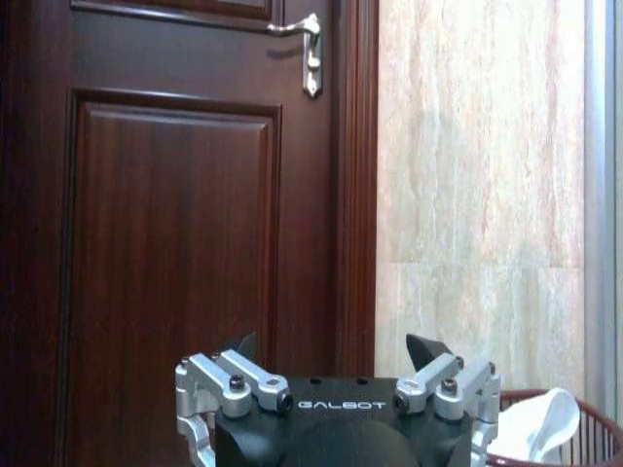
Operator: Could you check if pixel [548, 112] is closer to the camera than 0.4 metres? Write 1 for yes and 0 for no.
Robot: 0
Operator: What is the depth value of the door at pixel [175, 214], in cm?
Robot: Depth: 68.3 centimetres.
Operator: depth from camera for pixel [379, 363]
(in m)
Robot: 0.637 metres.
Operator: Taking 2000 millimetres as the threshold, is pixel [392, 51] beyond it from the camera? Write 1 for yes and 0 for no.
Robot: 0
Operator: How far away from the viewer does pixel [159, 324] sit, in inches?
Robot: Roughly 26.5 inches.
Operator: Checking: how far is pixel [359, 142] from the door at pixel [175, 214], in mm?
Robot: Close to 404 millimetres.
